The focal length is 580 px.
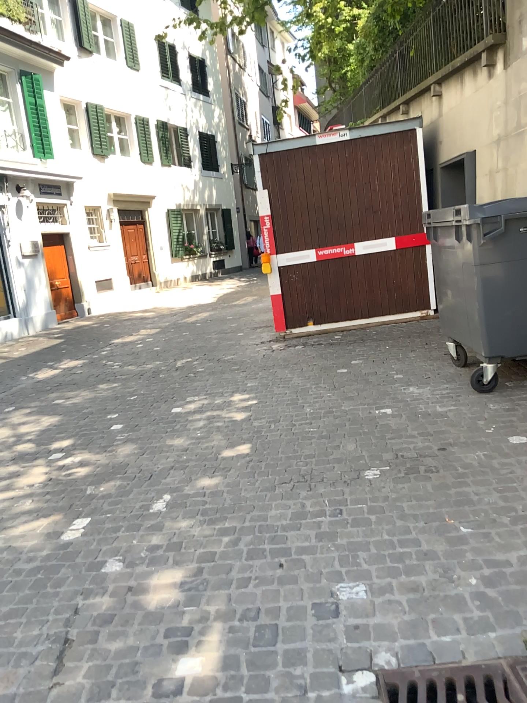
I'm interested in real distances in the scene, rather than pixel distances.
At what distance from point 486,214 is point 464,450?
1.62 metres

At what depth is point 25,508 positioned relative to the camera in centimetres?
331

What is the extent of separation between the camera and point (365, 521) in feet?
8.68

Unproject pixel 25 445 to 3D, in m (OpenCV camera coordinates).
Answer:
(-1.87, 0.74, 4.55)

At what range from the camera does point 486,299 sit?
400 centimetres

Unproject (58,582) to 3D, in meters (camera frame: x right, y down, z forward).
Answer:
(-0.88, 0.98, 2.47)

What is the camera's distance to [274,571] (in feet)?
7.70

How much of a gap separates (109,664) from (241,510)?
1.08 m

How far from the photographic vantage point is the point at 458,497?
277 cm

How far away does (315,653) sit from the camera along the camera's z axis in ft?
6.16

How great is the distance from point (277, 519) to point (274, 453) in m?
0.89

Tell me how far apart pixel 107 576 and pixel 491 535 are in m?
1.61

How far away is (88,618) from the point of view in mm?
2188

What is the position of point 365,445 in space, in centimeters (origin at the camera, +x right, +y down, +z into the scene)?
(62, 59, 358)

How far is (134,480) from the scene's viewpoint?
138 inches

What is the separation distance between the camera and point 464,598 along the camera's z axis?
206 cm

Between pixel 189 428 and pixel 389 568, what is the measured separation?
239 centimetres

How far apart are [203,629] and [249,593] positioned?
0.79ft
